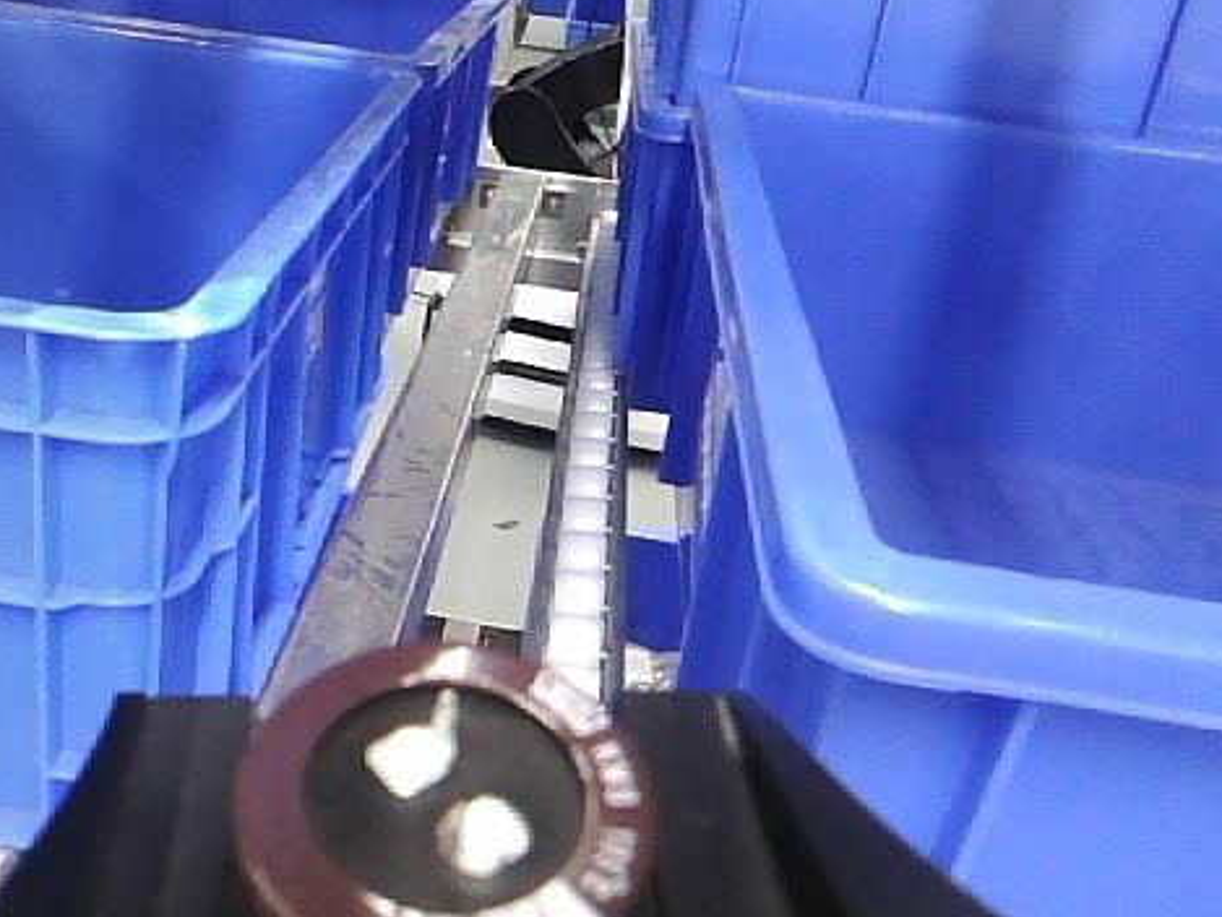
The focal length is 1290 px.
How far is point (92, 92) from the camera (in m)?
0.67
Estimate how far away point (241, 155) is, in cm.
67.6
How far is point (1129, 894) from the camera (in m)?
0.24
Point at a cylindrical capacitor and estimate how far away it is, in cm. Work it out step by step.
Location: (444, 816)
Edges: (243, 875), (647, 875)
Span in the image = 647 - 243 = 404 px
Real span ≈ 2.6 cm
Depth = focal length · real span / span in the image = 1290 · 2.6 / 404 = 8.3 cm
